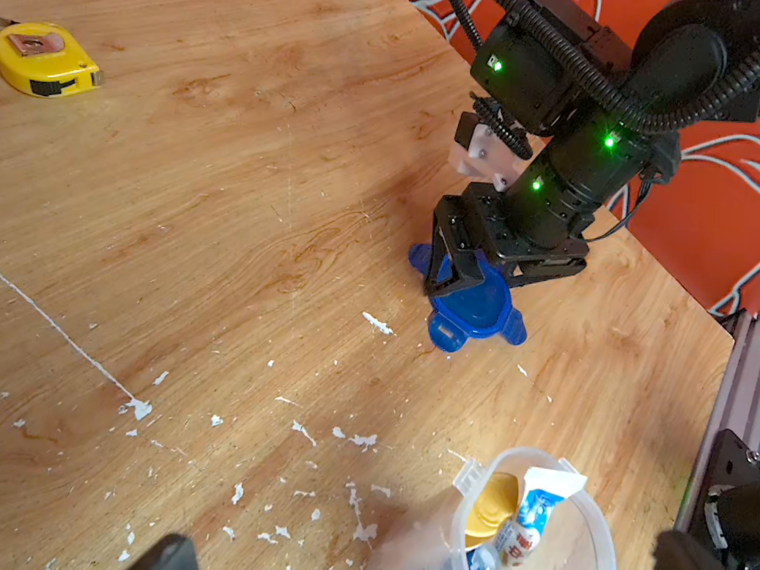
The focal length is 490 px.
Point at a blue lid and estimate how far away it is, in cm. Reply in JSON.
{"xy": [477, 311], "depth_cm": 40.1}
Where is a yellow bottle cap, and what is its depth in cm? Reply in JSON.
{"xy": [497, 503], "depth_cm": 23.6}
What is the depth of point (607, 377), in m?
0.49
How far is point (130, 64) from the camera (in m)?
0.43
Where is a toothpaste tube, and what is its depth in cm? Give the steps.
Location: (550, 485)
Edges: (498, 551), (562, 470)
Size in the image = sqrt((562 - 498)**2 + (551 - 470)**2) = 103 px
Real size ~ 4.8 cm
Distance from the camera = focal length * real size / size in the image = 490 * 4.8 / 103 = 22.8 cm
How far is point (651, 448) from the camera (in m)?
0.47
